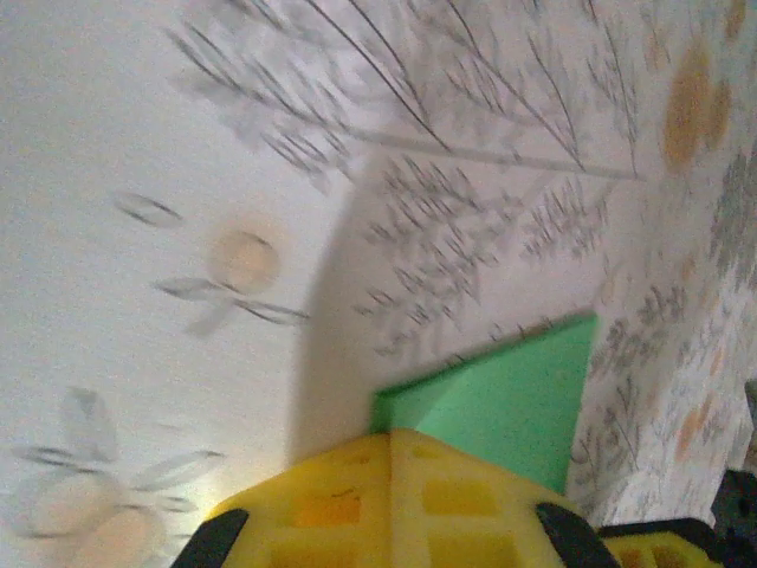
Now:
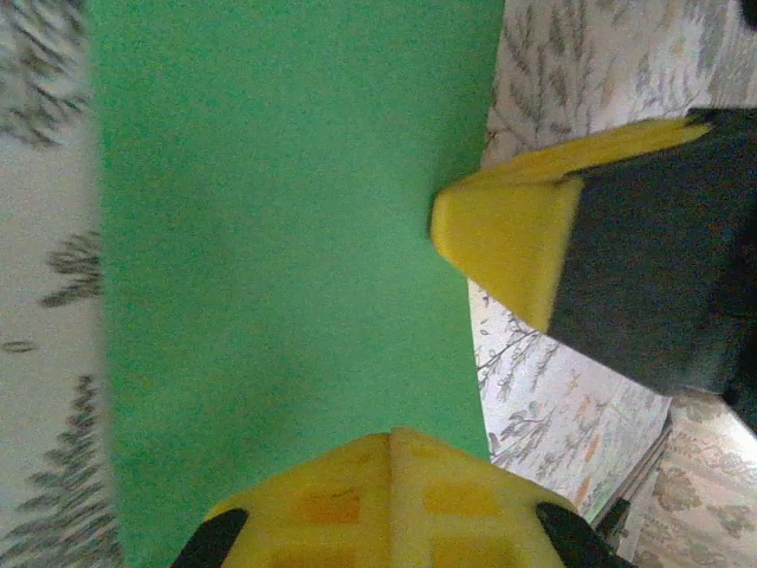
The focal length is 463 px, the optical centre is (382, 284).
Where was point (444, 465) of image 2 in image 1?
on the gripper
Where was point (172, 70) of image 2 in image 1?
out of view
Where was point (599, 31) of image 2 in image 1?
[643, 375]
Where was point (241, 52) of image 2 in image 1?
out of view
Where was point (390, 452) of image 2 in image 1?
on the gripper
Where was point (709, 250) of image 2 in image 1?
out of view
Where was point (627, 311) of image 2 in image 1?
out of view
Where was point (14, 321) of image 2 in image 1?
out of view
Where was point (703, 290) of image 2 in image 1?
out of view
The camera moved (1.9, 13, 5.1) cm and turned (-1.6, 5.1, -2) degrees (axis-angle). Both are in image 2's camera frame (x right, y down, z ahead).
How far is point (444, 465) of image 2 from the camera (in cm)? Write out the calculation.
Same point in image 1: it moves with the camera, so can't triangulate
Depth ≈ 7.5 cm
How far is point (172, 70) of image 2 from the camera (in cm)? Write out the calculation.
Same point in image 1: out of view, so can't triangulate
Depth ≈ 6.8 cm
